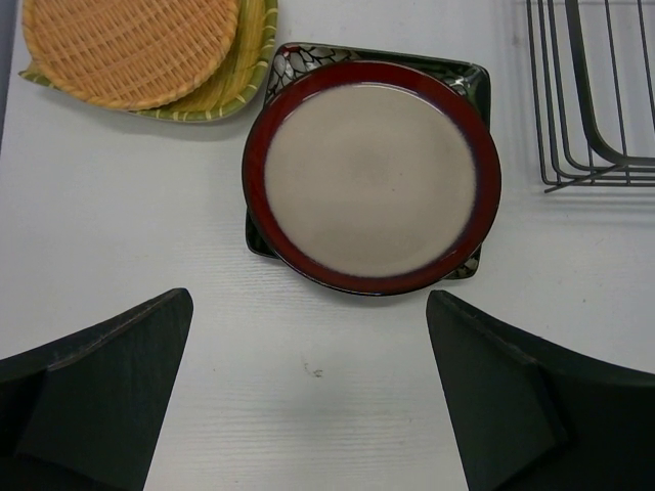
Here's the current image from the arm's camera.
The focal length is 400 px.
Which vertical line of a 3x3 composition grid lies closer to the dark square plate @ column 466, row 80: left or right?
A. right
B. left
A

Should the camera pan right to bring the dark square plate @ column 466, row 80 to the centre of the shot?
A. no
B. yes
B

